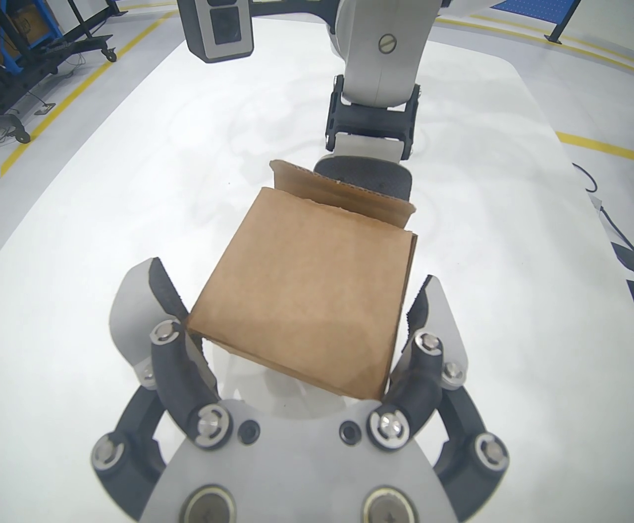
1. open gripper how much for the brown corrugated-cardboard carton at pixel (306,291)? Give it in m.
0.080 m or so.
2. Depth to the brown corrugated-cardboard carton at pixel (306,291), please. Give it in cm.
Maybe 9.8 cm.
